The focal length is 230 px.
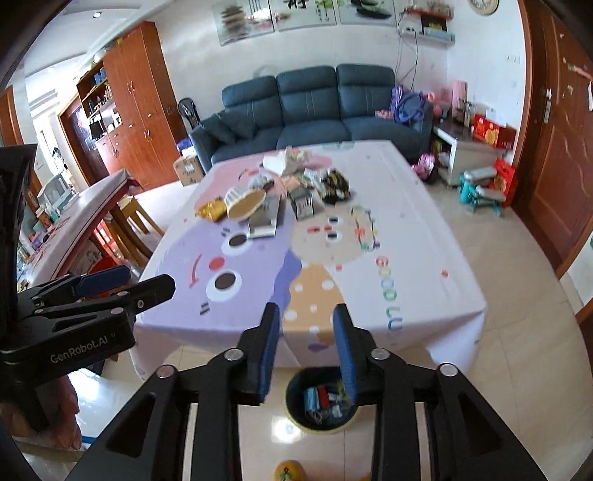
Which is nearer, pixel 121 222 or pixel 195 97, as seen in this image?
pixel 121 222

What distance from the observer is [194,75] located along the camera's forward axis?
1.990 metres

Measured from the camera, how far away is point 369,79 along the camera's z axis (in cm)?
185.2

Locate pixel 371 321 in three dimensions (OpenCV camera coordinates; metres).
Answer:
(0.105, 0.113, 0.296)

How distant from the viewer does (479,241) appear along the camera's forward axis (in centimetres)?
121.0

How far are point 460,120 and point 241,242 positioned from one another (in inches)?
105.47

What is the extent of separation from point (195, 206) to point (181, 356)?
32.19 inches

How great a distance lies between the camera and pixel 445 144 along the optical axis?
5.664 ft

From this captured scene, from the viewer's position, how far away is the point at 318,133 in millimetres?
1801

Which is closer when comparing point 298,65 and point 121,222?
point 121,222

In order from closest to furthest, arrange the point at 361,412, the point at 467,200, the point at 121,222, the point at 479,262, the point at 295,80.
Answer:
the point at 361,412, the point at 479,262, the point at 121,222, the point at 467,200, the point at 295,80

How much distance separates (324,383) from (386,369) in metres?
0.846

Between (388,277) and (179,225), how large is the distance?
526mm

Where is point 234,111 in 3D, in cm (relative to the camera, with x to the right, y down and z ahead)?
(-59.1, -123.2, 187.2)

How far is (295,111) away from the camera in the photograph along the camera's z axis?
82.26 inches

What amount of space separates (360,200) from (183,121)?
2.803 metres

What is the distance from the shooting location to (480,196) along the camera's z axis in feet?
4.540

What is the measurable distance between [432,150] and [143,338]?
2.457m

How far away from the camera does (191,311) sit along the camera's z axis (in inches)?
14.09

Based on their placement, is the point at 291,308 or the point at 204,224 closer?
the point at 291,308

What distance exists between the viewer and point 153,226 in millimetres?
1644

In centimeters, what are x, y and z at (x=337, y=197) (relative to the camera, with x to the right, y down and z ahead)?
(9.1, -9.5, 49.7)

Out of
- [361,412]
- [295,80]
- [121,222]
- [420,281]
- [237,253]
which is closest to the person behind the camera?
[420,281]
